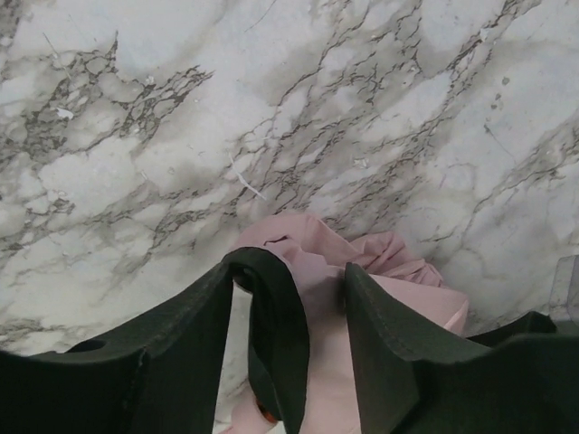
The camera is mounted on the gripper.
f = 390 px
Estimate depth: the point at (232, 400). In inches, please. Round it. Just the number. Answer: 12
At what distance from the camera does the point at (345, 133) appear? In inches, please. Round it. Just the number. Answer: 11
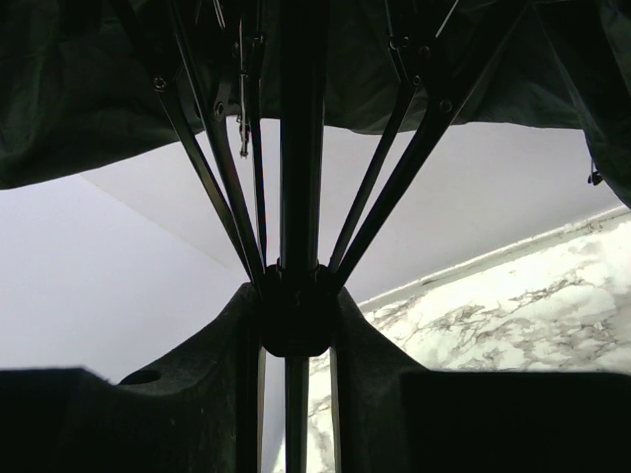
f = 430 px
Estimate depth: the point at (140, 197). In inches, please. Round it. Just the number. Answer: 35
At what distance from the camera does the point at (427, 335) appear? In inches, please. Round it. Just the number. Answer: 28
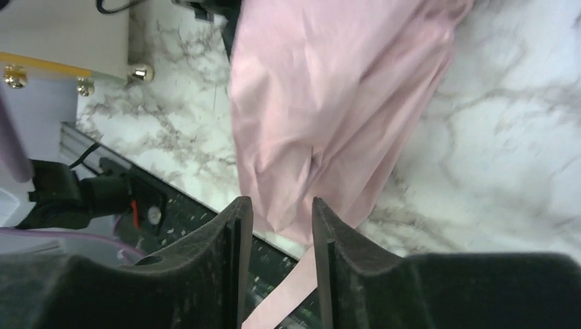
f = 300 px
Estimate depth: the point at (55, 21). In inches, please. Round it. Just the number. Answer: 12
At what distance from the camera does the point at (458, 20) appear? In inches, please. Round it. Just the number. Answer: 8
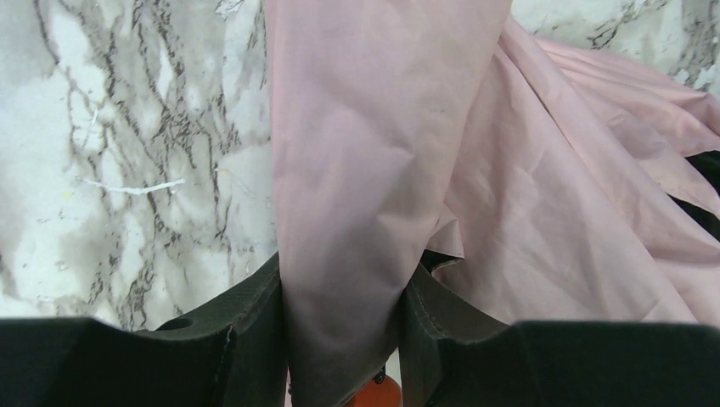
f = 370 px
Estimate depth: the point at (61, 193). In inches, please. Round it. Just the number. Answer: 6
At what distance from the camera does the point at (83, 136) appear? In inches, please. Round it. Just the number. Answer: 6
